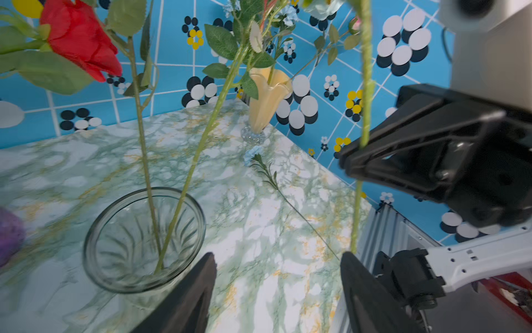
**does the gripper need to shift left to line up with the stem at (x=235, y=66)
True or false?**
true

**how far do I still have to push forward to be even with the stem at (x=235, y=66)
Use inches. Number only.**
6.3

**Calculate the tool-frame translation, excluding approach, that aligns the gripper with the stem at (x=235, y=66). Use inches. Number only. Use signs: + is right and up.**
(-1.7, 3.1)

